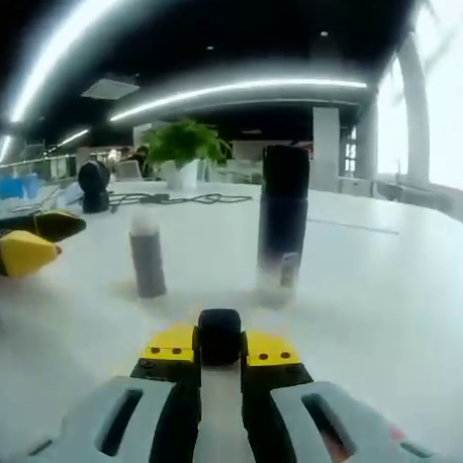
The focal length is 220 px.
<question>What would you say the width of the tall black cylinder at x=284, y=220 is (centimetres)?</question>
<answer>3.4 centimetres</answer>
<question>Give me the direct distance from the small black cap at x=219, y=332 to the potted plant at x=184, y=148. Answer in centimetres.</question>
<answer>76.9 centimetres</answer>
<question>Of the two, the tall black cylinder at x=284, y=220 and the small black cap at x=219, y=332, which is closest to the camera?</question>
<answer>The small black cap</answer>
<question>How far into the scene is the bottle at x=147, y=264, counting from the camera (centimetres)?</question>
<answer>16.5 centimetres</answer>
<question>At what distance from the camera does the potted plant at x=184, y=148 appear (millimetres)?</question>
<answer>767 millimetres</answer>
